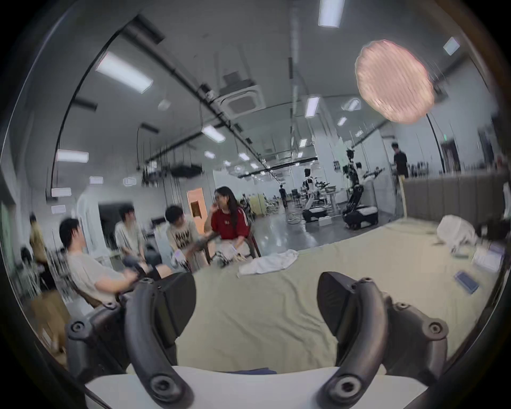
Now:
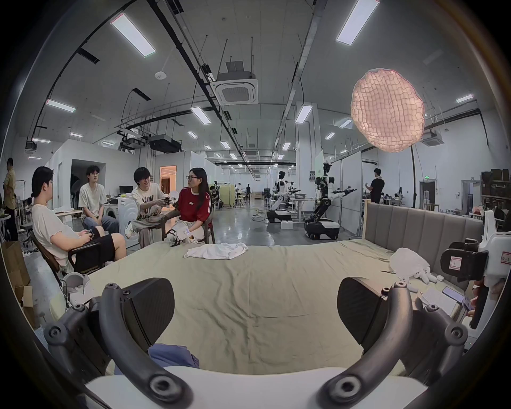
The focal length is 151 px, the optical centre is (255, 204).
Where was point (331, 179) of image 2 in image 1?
[358, 164]
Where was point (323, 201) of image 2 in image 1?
[356, 188]
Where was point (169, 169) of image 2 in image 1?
[196, 193]
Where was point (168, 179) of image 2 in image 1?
[196, 202]
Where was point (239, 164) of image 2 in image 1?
[262, 172]
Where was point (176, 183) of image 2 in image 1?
[205, 204]
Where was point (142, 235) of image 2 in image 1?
[187, 263]
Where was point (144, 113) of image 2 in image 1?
[157, 145]
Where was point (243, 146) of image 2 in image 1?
[261, 153]
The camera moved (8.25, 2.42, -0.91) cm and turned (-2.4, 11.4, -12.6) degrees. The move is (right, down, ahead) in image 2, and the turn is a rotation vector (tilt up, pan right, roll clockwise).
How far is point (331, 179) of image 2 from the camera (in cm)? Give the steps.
Match in image 1: (358, 164)
Lens distortion: too large to triangulate
Depth ~ 257.8 cm
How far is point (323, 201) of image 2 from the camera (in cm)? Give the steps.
Match in image 1: (356, 188)
Lens distortion: too large to triangulate
Depth ~ 279.8 cm
